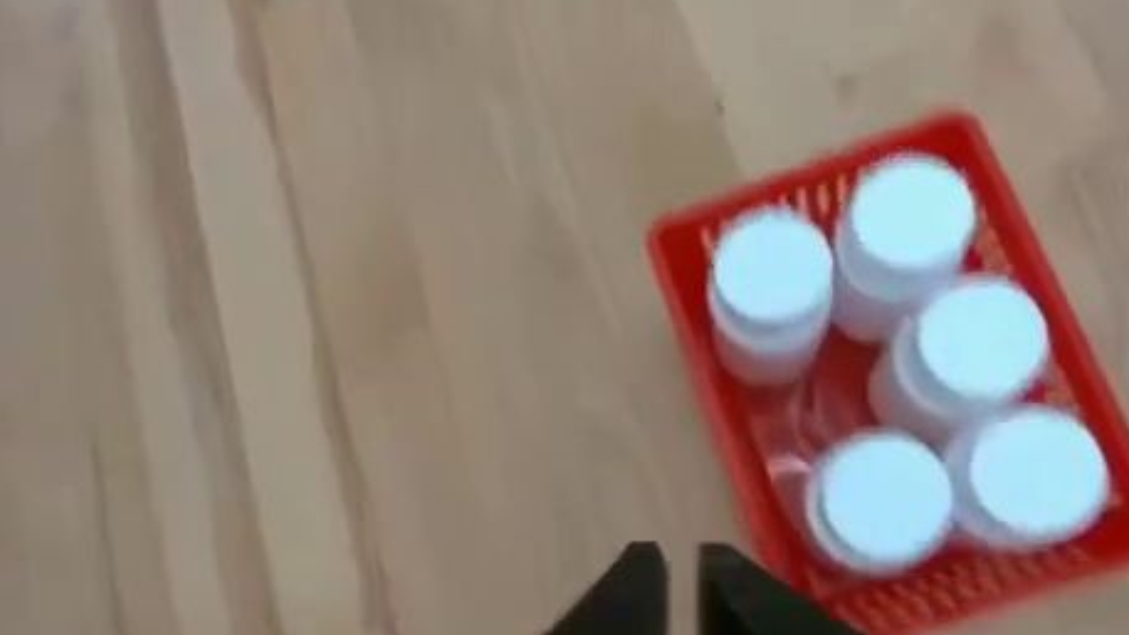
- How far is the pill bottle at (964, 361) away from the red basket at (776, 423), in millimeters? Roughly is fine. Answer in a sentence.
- The red basket at (776, 423) lies at a distance from the pill bottle at (964, 361) of about 87 mm.
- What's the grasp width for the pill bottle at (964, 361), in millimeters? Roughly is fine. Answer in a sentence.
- To grasp the pill bottle at (964, 361), the gripper must open about 35 mm.
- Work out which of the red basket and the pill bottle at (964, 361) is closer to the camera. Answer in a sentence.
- Of the red basket and the pill bottle at (964, 361), the lower depth value goes to the pill bottle.
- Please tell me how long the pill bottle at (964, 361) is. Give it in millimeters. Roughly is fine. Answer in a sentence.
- The longest visible dimension of the pill bottle at (964, 361) is 60 mm.
